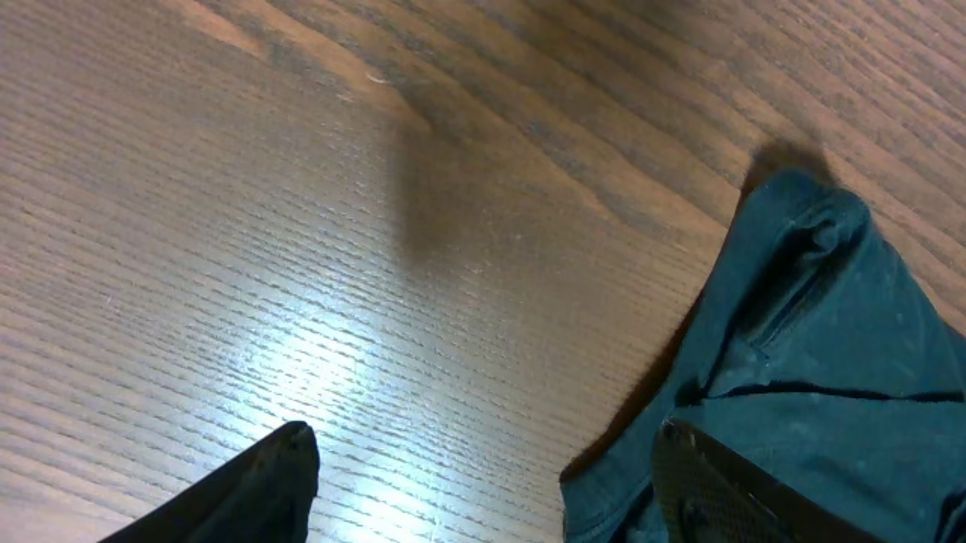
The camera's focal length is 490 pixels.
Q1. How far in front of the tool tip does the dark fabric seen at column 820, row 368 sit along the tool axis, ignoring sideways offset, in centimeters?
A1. About 10.1 cm.

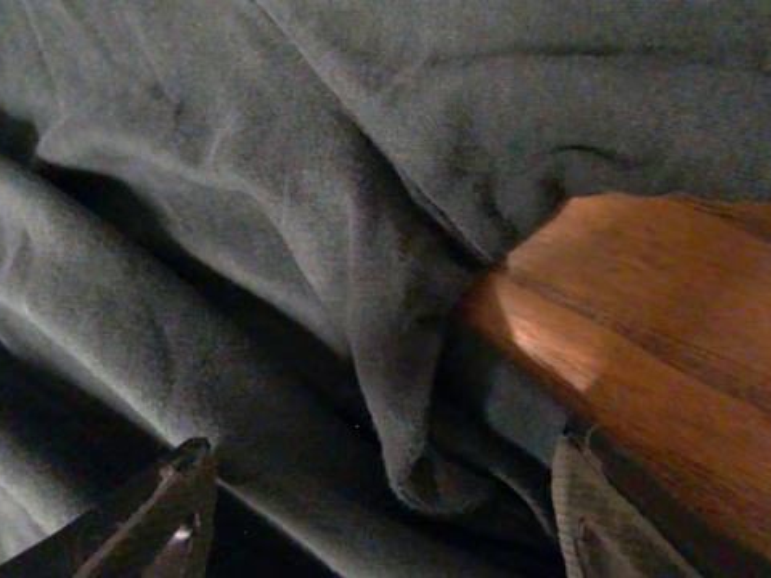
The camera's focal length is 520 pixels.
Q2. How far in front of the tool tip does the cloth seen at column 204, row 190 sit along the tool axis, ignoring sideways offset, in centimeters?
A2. About 5.1 cm.

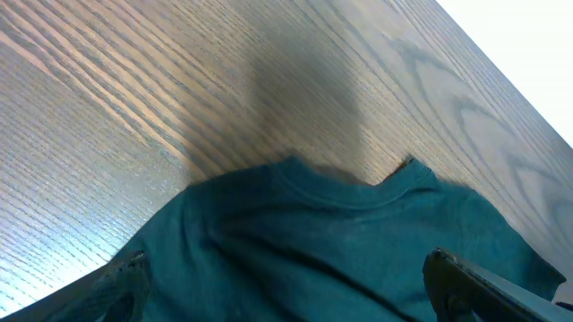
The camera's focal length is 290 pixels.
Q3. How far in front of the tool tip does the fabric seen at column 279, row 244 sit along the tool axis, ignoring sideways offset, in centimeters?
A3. About 11.9 cm.

